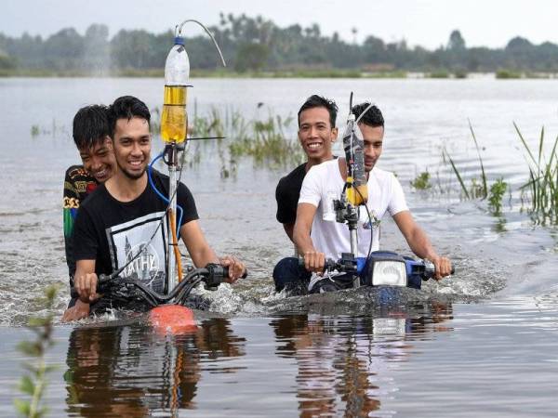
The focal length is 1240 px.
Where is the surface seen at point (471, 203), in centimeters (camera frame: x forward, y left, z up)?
(1766, -274, 7)

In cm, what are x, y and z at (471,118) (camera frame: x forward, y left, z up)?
(4453, -694, 326)

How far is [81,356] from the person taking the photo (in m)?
7.35

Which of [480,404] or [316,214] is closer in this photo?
[480,404]

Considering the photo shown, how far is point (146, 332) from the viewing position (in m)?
7.77

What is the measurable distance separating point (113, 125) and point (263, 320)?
1.95 metres

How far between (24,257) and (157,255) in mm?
5861

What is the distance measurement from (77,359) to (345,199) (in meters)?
2.10

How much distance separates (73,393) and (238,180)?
15418 millimetres

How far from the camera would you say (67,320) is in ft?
26.8

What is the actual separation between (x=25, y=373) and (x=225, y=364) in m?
1.10

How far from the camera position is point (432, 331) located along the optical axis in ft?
26.6

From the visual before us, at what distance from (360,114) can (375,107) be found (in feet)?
0.96

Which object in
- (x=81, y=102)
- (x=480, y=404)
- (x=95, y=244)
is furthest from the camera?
(x=81, y=102)

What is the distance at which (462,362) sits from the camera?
6.95 metres

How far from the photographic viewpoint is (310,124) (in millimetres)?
9445

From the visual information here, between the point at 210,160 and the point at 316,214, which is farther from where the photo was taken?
the point at 210,160

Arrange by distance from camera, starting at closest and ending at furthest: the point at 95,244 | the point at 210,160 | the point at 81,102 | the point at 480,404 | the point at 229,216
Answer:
the point at 480,404 < the point at 95,244 < the point at 229,216 < the point at 210,160 < the point at 81,102

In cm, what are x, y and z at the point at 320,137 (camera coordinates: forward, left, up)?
(941, -31, 54)

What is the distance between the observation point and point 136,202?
25.3 ft

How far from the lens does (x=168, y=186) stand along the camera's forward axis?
772cm

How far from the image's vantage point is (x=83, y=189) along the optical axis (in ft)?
27.2

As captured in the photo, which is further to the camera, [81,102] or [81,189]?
[81,102]
